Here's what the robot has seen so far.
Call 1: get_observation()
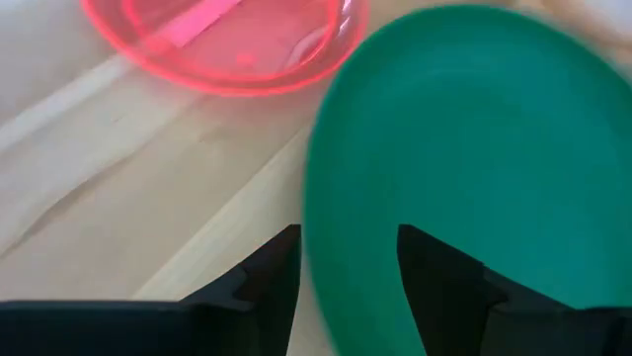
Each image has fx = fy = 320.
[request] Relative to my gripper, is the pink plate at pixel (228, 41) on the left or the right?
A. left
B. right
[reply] A
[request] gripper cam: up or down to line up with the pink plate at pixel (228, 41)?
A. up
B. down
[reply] A
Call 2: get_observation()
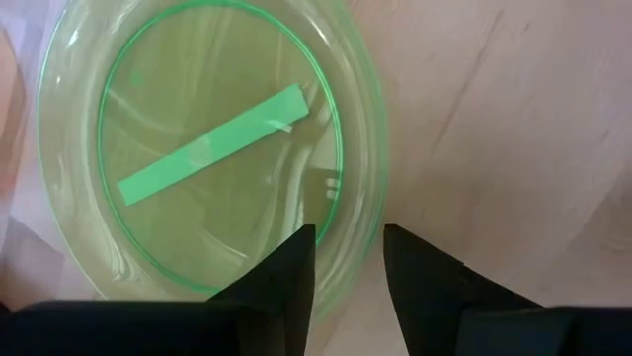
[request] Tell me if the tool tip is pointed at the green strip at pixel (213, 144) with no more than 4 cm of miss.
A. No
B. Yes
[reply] A
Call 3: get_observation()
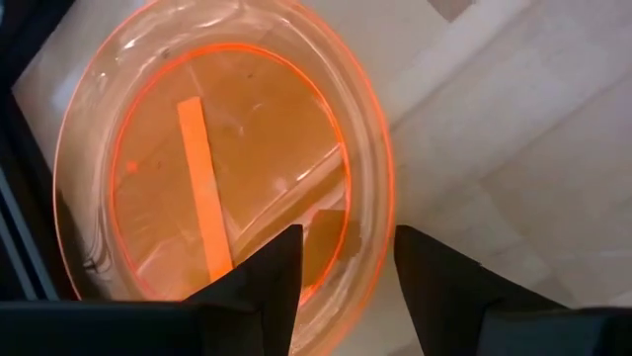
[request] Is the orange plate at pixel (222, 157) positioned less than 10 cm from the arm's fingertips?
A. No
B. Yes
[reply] B
